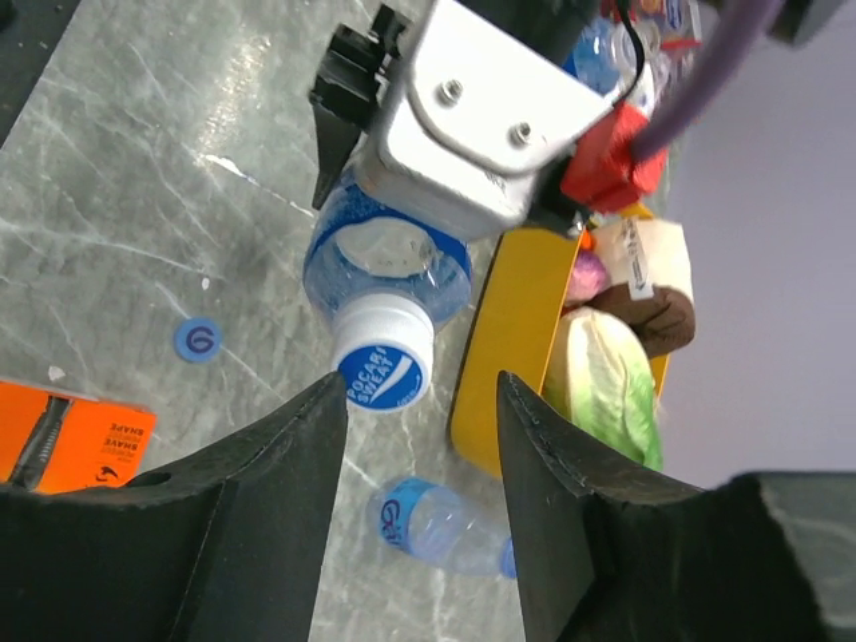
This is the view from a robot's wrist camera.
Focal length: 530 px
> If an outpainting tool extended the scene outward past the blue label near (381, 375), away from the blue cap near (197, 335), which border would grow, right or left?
right
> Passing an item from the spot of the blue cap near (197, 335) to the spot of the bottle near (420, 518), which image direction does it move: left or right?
right
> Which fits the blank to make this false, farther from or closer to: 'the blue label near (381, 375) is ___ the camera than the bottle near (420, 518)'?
farther from
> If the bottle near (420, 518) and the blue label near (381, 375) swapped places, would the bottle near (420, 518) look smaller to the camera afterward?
no
